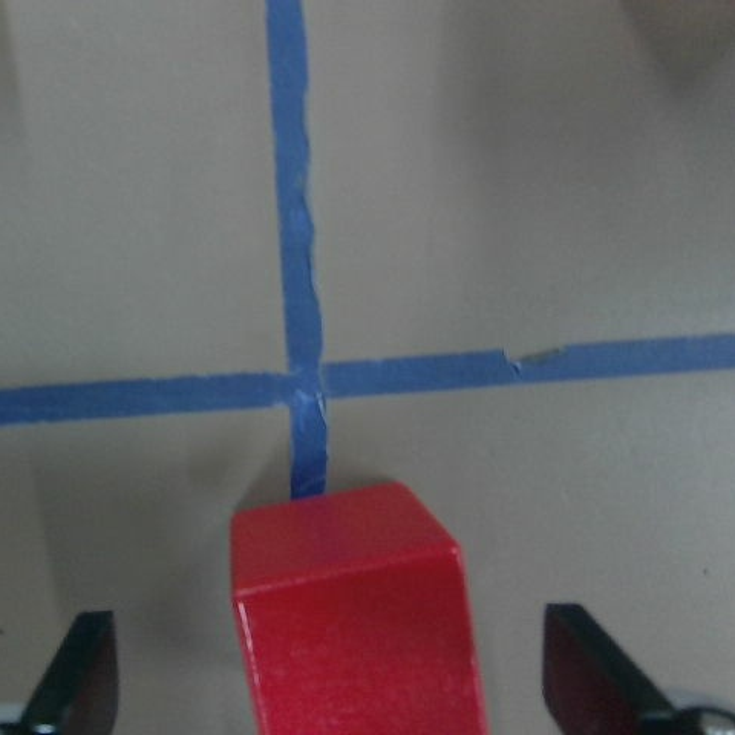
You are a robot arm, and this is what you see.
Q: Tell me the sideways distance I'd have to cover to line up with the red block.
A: 0.6 cm to the right, approximately.
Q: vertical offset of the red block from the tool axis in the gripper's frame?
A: That's 0.5 cm up, gripper frame.
